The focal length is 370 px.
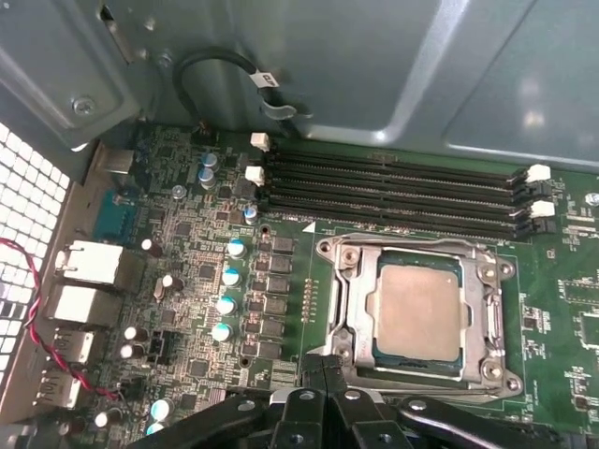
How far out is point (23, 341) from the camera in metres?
0.142

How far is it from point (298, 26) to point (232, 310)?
0.126 m

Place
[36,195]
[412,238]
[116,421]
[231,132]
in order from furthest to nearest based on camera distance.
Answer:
1. [231,132]
2. [412,238]
3. [116,421]
4. [36,195]

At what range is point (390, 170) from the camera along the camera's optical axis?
20.5 cm

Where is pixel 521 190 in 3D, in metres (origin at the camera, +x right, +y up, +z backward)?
(0.119, 0.020, -0.195)

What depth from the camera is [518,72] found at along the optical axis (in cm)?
15.1

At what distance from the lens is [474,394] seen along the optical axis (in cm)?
16.9

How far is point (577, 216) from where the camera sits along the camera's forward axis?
0.660 feet

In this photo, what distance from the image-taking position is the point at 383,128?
20.4 cm

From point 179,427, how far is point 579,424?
181mm

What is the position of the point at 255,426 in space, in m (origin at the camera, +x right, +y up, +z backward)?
(-0.011, -0.053, -0.099)

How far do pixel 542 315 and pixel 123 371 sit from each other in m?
0.206

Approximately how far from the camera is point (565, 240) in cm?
19.7

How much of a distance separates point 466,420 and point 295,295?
0.102 meters

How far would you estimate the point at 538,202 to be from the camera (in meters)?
0.184

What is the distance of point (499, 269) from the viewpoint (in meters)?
0.188

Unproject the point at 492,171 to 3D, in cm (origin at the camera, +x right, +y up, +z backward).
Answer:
(11.0, 3.2, -20.7)

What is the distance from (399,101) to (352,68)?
3.1 centimetres

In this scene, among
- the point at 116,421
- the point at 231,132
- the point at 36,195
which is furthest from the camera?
the point at 231,132

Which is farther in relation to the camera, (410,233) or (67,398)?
(410,233)

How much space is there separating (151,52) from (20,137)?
0.062m

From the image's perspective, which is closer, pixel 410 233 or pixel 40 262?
pixel 40 262
